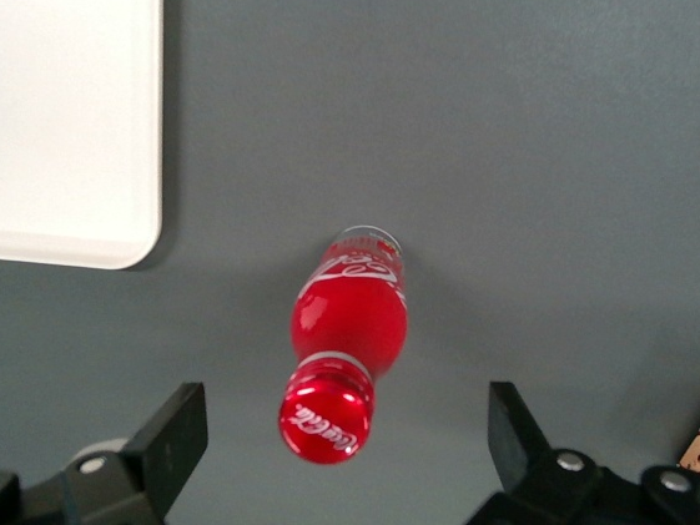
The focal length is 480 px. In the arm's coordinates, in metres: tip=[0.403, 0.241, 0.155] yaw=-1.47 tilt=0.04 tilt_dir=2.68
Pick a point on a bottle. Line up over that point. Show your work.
Bottle: pixel (348, 316)
Spot straight below the gripper: (342, 391)
Error right in the picture ~ -0.001 m
Error up in the picture ~ 0.011 m
Picture right, in the arm's axes = (cos(yaw), sin(yaw)) = (cos(-1.47), sin(-1.47)) = (0.101, -0.995)
Picture up, in the arm's axes = (-sin(yaw), cos(yaw)) = (0.995, 0.101)
Move = error right * picture right + error up * picture up = -0.001 * (0.101, -0.995) + 0.011 * (0.995, 0.101) = (0.011, 0.002) m
New position = tip + move = (0.403, 0.241) + (0.011, 0.002) = (0.414, 0.243) m
Distance to move = sqrt(0.011**2 + 0.002**2) = 0.011 m
Lined up before moving (within 0.02 m)? 0.011 < 0.02, so yes
